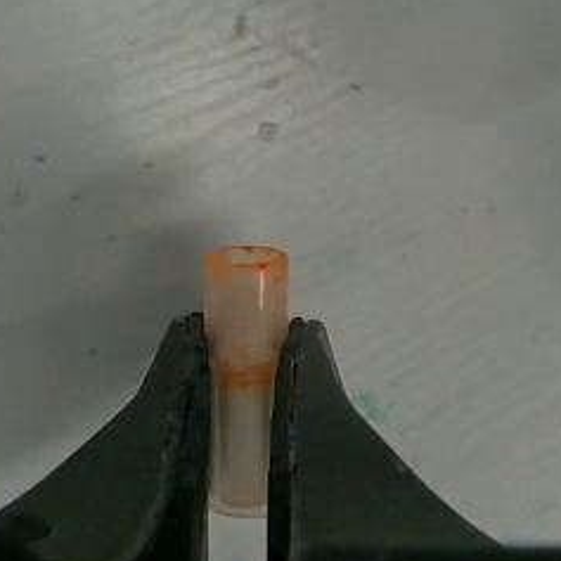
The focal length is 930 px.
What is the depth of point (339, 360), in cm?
17.9
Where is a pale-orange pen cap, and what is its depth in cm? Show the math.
Location: (247, 280)
Opposite edges: (246, 244), (246, 514)
Span in the image = 514 − 244 = 270 px
Real span ≈ 3.9 cm
Distance = focal length × real span ÷ span in the image = 930 × 3.9 ÷ 270 = 13.4 cm
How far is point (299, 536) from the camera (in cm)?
7.0
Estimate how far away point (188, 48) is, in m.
0.149
